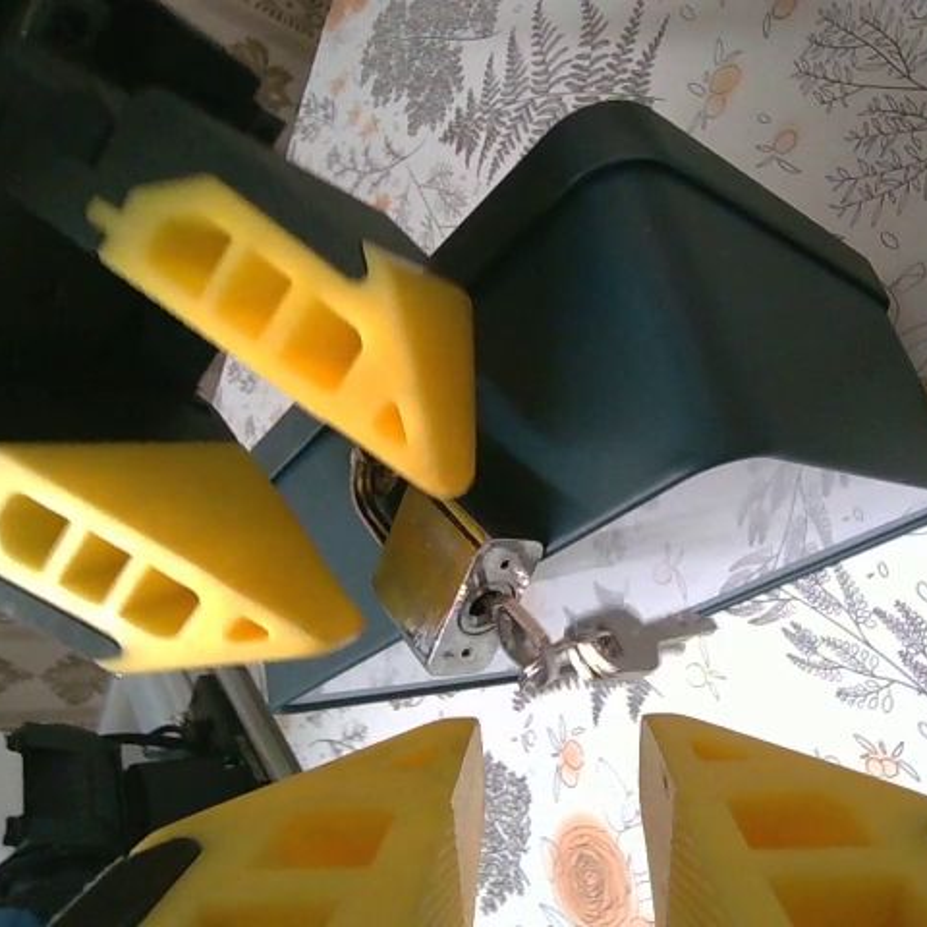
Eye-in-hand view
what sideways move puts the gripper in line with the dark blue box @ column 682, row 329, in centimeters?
2.0 centimeters to the right
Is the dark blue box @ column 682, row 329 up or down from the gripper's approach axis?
up
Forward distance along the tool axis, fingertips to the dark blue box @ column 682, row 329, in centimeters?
4.8 centimeters
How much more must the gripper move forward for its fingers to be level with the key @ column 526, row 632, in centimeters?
3.9 centimeters
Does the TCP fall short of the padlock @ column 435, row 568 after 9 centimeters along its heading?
nope
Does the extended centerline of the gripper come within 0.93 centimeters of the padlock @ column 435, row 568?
nope
